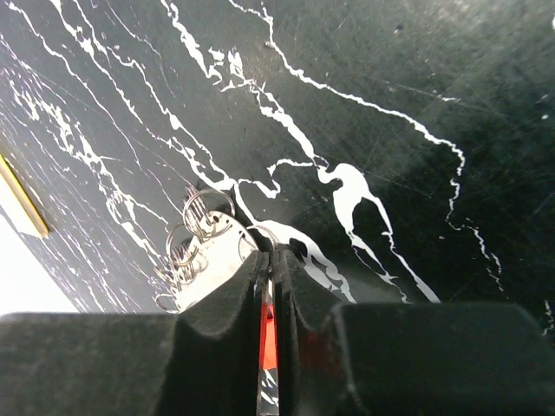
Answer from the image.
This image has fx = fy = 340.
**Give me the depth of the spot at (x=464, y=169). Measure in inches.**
Somewhere near 3.5 in.

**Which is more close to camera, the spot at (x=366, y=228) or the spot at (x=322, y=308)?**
It's the spot at (x=322, y=308).

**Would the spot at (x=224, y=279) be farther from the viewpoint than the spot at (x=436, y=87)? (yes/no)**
Yes.

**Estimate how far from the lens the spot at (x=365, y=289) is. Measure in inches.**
5.2 in, roughly.

